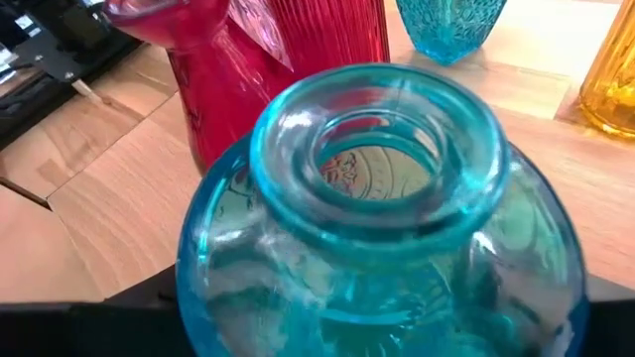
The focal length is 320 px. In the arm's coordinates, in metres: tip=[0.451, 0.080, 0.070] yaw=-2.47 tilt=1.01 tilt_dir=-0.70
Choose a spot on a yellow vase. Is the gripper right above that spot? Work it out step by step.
Yellow vase: at (607, 93)
Spot straight below the gripper: (388, 296)
Gap right in the image ≈ 0.136 m
Gap up in the image ≈ 0.096 m
Image right, in the arm's axes = (cos(yaw), sin(yaw)) = (cos(-2.47), sin(-2.47)) = (-0.783, -0.622)
Image up, in the arm's axes = (-sin(yaw), cos(yaw)) = (0.622, -0.783)
Move = gap right × image right + gap up × image up = 0.136 × (-0.783, -0.622) + 0.096 × (0.622, -0.783) = (-0.047, -0.160) m
Target = tip + move = (0.451, 0.080) + (-0.047, -0.160) = (0.404, -0.080) m
Length of the move = √((-0.047)² + (-0.160)²) = 0.167 m
Lined up (within 0.02 m)? 0.167 ≥ 0.02, so no
